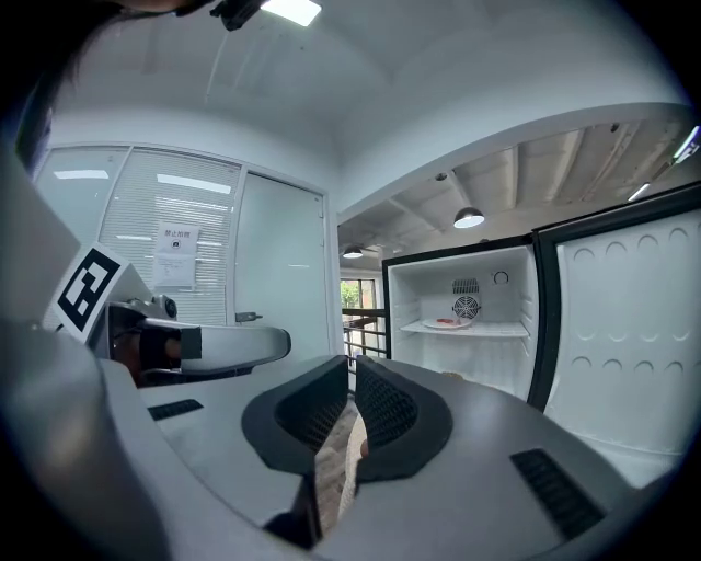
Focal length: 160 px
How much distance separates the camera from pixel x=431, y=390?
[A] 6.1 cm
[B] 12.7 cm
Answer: [A]
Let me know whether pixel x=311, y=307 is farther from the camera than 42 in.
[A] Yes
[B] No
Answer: [A]
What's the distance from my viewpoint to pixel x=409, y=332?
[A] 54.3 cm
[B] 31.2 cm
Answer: [A]
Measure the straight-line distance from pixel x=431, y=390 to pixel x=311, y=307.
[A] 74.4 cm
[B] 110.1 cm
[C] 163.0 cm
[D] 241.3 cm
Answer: [C]
